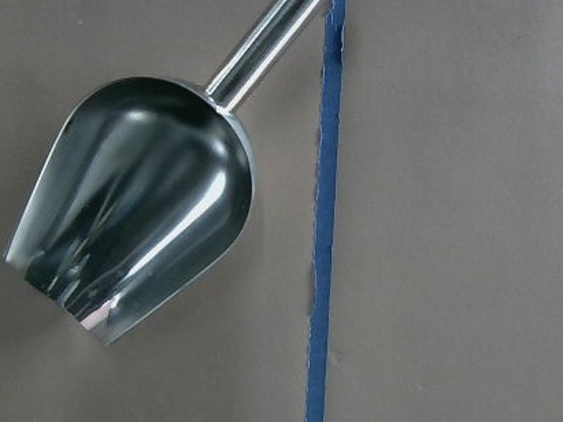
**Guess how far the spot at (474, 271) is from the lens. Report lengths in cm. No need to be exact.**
34 cm.

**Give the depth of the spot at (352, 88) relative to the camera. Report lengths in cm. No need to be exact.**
33 cm.

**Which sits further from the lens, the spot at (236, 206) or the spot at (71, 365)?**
The spot at (71, 365).

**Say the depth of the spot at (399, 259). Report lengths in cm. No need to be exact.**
34 cm.

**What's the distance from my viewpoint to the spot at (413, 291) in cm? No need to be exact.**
34 cm.

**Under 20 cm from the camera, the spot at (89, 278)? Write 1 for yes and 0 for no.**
0

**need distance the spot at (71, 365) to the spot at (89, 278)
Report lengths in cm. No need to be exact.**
6 cm.

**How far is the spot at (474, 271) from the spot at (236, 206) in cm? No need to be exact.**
13 cm.

